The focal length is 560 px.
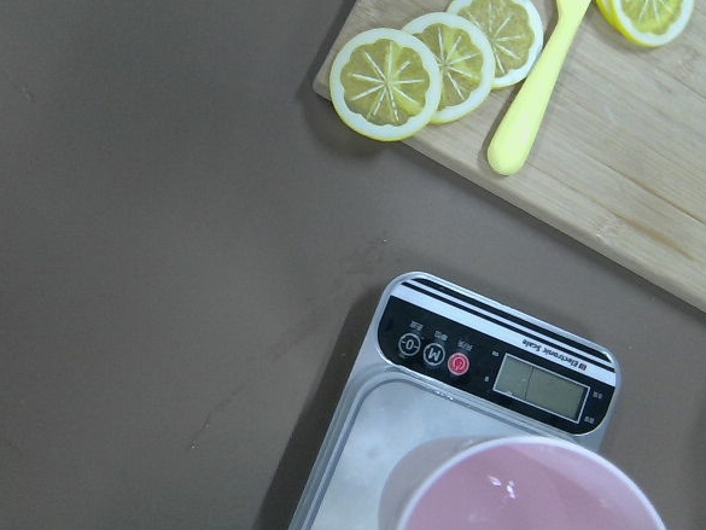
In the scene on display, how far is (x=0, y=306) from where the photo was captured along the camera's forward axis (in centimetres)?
27.7

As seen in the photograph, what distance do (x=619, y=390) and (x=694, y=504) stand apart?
10.1cm

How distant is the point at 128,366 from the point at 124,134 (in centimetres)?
12.0

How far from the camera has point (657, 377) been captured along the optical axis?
0.34m

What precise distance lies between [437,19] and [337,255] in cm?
13.4

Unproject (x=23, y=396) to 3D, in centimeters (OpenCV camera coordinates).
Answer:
(-16.5, 6.6, 27.8)

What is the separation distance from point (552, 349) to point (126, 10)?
0.29m

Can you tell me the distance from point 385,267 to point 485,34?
137mm

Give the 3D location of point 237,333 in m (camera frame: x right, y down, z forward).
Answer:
(-0.061, 0.036, 0.296)

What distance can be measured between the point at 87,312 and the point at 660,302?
1.085ft

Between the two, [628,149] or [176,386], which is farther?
[628,149]

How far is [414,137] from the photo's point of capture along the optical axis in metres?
0.30

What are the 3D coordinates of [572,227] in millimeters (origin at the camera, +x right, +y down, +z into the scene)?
(127, -22, 326)

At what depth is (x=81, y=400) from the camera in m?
0.28

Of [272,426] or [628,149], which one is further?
[628,149]

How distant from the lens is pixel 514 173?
0.31 metres

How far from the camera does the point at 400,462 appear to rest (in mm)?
267

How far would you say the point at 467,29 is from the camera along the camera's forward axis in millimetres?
297

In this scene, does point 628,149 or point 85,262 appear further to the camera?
point 628,149

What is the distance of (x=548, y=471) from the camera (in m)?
0.21

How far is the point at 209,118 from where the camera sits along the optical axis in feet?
0.97
